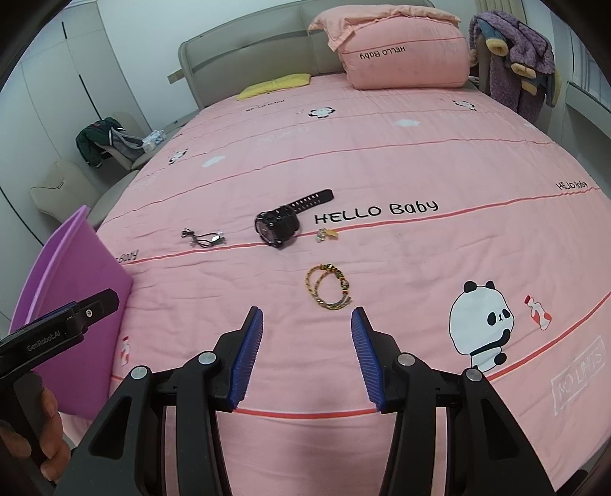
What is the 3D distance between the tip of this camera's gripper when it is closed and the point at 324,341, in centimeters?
11.9

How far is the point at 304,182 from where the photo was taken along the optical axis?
0.43 meters

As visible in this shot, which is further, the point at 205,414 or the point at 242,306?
the point at 242,306

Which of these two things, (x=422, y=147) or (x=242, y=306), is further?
(x=422, y=147)

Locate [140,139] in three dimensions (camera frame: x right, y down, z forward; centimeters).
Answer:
(-111.3, -81.2, 111.4)

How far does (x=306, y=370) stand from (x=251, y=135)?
0.74 m

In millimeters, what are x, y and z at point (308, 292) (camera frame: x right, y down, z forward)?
(1, 38, 280)

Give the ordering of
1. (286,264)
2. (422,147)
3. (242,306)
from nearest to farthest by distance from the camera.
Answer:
(242,306)
(286,264)
(422,147)

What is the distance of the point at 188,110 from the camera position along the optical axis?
5.124 ft

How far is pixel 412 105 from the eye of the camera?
0.64m

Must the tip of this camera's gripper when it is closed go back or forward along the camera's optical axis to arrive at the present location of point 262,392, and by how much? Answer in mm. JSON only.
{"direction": "forward", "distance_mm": 82}

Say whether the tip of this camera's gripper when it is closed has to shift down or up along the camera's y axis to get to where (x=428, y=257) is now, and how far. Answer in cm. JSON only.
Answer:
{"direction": "up", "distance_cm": 4.1}

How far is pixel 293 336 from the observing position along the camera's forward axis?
0.811ft

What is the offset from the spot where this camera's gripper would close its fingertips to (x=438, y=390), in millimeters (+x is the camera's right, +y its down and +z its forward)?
(45, 9, -65)

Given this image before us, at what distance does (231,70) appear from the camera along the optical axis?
1175 mm

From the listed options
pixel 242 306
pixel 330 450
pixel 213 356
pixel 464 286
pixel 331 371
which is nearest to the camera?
pixel 213 356

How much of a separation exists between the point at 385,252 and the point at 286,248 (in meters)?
0.14

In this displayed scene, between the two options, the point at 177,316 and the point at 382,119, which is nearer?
the point at 177,316

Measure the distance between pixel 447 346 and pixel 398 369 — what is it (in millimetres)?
179

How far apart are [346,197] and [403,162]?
0.17 m

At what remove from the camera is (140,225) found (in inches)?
20.08

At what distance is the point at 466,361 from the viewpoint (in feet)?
0.60

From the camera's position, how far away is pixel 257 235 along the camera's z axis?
14.65 inches

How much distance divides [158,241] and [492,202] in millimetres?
659

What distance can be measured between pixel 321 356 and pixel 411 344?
94 millimetres

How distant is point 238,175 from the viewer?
524 millimetres

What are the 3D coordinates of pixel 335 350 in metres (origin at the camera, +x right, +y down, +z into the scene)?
(0.029, 0.091, 0.228)
